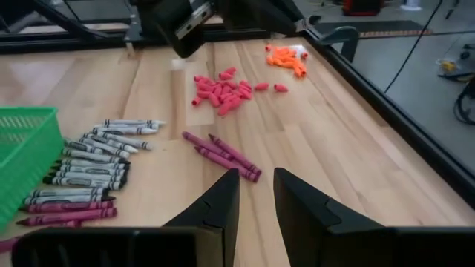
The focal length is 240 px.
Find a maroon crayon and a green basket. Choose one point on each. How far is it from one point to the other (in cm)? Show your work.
Maroon crayon: pixel (48, 208), depth ≈ 24.0 cm
Green basket: pixel (32, 144), depth ≈ 24.6 cm
Offset across the image ≈ 6.7 cm
Depth offset = 24.6 - 24.0 = 0.6 cm
Distance = sqrt(offset across the image^2 + depth offset^2) = sqrt(6.7^2 + 0.6^2) = 6.7 cm
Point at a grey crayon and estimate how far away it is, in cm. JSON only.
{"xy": [78, 191], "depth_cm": 25.5}
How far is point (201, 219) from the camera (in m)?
0.06
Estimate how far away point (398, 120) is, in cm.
33.9
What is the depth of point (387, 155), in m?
0.31
